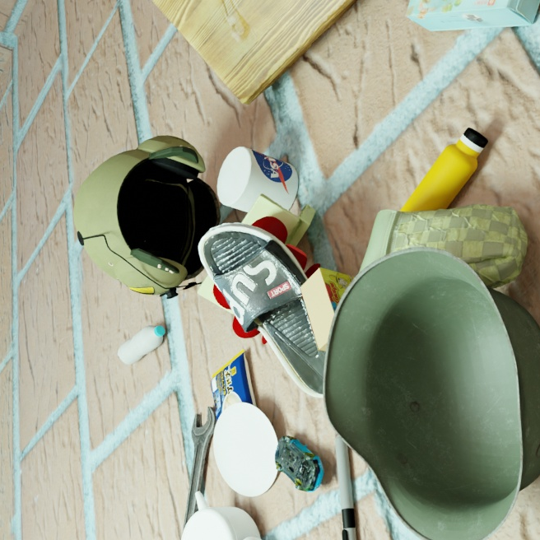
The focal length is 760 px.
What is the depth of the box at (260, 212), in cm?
110.6
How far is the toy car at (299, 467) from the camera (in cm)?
99.3
